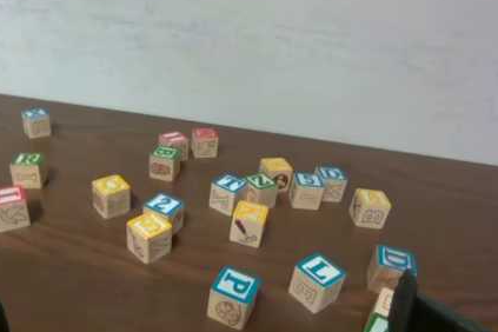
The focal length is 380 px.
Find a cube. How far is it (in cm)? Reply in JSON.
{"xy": [232, 296], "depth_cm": 28.0}
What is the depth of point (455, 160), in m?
0.583
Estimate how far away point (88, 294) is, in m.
0.308
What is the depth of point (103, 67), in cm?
60.8
